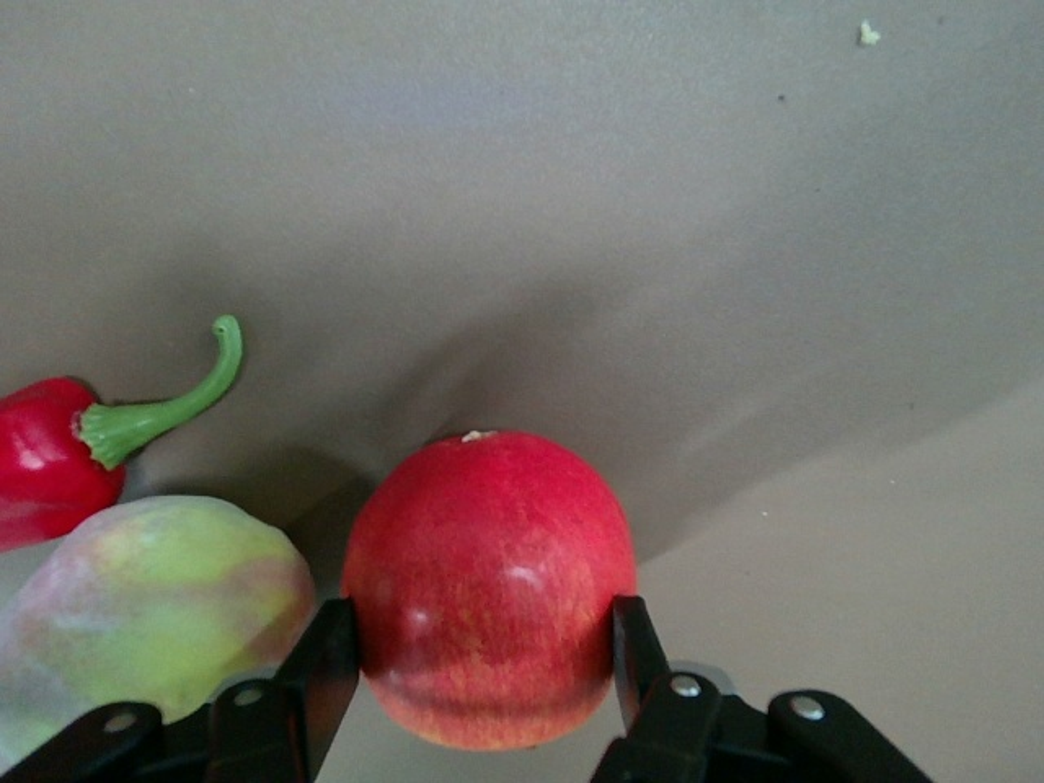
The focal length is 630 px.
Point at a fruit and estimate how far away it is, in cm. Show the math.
Location: (491, 558)
Endpoints: (457, 438), (529, 746)
Span in the image = √((529 − 457)² + (746 − 438)²) = 316 px
True span ≈ 7.0 cm
Distance from the camera = focal length × true span / span in the image = 630 × 7.0 / 316 = 14.0 cm
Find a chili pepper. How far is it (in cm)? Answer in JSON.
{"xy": [67, 444], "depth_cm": 16.5}
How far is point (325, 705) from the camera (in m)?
0.129
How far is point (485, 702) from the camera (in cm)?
13.1
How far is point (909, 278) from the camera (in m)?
0.170
